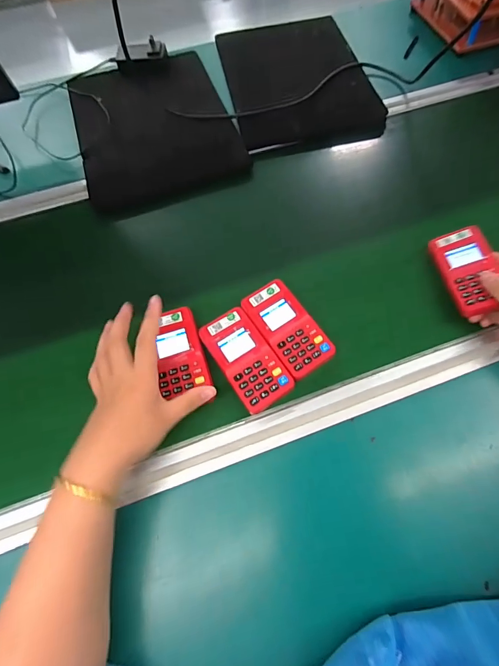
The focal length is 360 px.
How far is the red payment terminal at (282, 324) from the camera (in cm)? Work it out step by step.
Endpoints: (259, 288), (317, 368)
Real size ≈ 11.9 cm
Size in the image = sqrt((317 - 259)^2 + (368 - 288)^2) = 99 px
Depth = focal length * real size / size in the image = 360 * 11.9 / 99 = 43.3 cm
